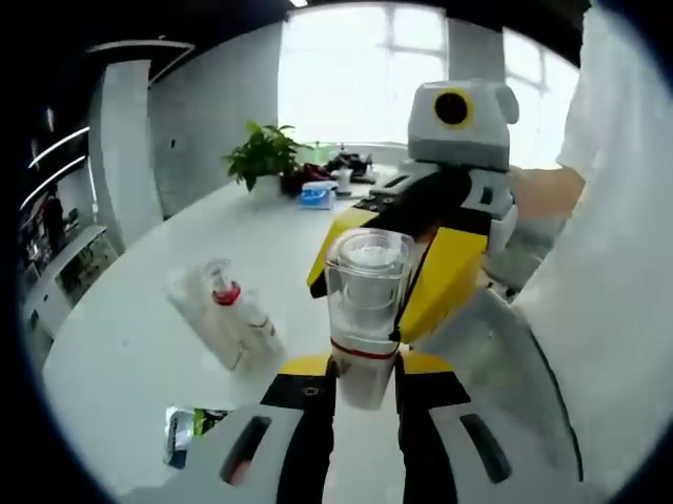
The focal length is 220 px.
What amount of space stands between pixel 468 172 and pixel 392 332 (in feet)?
0.386

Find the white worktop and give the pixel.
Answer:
(137, 337)

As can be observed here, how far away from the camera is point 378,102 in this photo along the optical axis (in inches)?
69.42

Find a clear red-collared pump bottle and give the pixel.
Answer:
[227,305]

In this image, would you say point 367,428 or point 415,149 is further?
point 367,428

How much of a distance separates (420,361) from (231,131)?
279.7cm

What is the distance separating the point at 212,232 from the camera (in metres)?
0.692

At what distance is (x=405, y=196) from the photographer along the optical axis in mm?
117

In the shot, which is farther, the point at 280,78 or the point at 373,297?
the point at 280,78

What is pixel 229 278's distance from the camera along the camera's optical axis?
0.257 meters

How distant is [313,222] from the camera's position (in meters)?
0.742

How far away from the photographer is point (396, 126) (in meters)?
1.895

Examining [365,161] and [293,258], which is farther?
[365,161]

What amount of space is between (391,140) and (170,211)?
3.237m

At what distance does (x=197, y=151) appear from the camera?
79.10 inches

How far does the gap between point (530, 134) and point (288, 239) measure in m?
2.639

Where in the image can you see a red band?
[363,353]

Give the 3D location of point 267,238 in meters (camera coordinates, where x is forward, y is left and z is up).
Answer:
(0.645, 0.281, 0.062)

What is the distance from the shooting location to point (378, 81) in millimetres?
1635

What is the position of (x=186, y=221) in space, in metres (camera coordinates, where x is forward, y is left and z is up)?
(0.804, 0.809, 0.178)

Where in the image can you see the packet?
[186,432]
